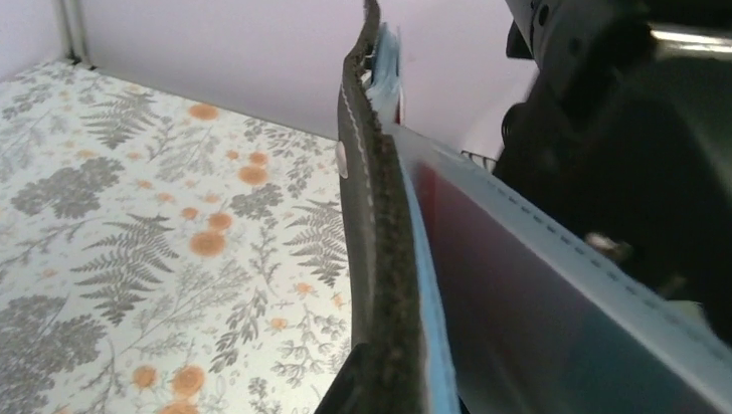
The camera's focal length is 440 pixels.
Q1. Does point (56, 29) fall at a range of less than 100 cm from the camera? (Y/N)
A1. Y

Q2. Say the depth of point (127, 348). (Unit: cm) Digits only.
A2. 42.7

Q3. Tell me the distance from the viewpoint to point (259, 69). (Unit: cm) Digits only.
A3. 78.5

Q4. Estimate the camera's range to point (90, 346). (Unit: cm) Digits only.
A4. 42.1

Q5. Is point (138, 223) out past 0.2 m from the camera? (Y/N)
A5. Y

